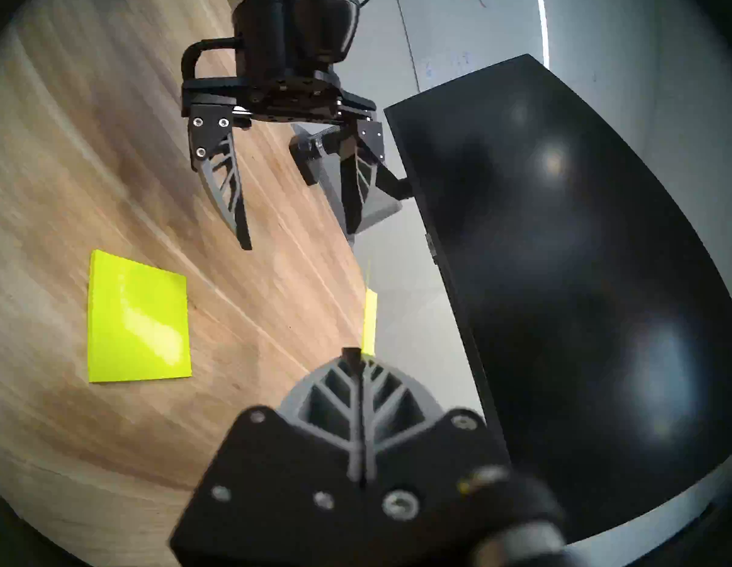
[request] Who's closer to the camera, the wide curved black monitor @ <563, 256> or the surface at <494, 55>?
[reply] The wide curved black monitor @ <563, 256>.
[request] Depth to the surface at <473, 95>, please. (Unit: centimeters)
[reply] 56 cm.
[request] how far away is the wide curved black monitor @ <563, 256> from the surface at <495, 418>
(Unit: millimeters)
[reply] 225 mm.
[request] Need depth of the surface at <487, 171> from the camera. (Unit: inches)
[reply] 19 in.
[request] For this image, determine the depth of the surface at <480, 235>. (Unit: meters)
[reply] 0.43 m.
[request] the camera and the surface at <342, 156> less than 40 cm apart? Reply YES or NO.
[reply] YES.
